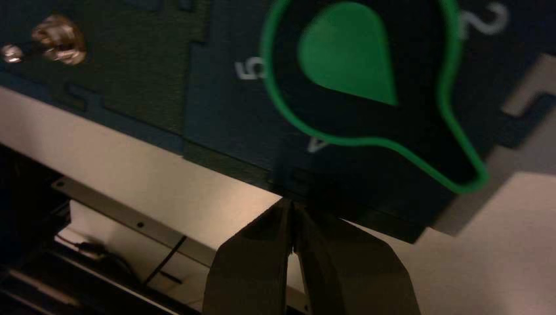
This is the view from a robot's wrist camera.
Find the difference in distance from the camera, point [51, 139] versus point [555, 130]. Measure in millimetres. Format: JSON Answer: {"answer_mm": 115}
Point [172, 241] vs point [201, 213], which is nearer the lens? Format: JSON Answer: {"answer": "point [201, 213]"}
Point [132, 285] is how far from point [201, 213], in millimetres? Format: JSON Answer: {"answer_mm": 170}
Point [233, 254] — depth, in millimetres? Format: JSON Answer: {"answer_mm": 79}
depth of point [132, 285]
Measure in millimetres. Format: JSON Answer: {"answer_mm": 339}
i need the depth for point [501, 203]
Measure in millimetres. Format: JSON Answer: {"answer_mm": 178}
